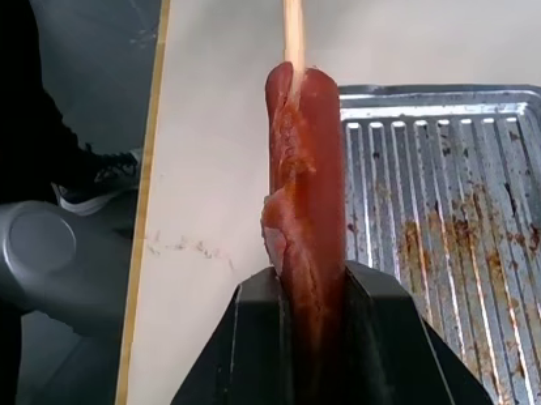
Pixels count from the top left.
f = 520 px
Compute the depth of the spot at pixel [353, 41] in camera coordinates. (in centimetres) About 33 cm
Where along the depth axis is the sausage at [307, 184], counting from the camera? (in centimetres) About 9 cm
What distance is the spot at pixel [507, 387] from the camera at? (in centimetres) About 21 cm
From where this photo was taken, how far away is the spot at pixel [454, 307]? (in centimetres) About 23 cm
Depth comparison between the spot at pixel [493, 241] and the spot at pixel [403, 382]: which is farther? The spot at pixel [493, 241]
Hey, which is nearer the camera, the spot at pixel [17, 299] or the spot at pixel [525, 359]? The spot at pixel [525, 359]
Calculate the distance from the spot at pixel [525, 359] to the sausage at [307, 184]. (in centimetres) About 17 cm
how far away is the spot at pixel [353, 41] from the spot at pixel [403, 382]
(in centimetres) About 30 cm
